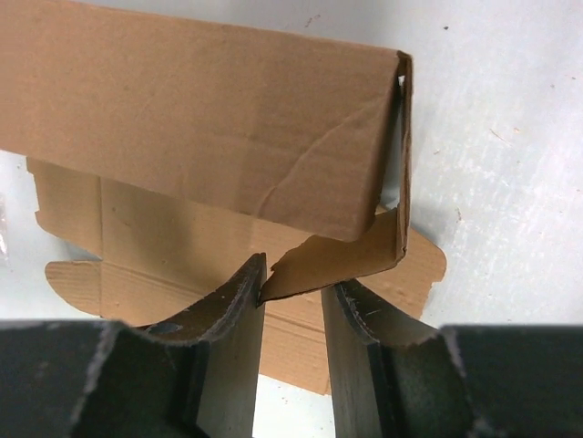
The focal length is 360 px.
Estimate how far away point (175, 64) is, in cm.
9.8
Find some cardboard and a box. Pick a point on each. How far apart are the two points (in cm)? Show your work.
Cardboard: at (248, 120), depth ≈ 9.4 cm
Box: at (191, 145), depth ≈ 10.0 cm
Offset in the image plane ≈ 1.7 cm
Depth offset = 10.0 − 9.4 = 0.6 cm
Total distance = √(offset in the image plane² + depth offset²) = √(1.7² + 0.6²) = 1.8 cm
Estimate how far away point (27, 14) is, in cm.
10.7
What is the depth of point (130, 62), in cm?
10.1
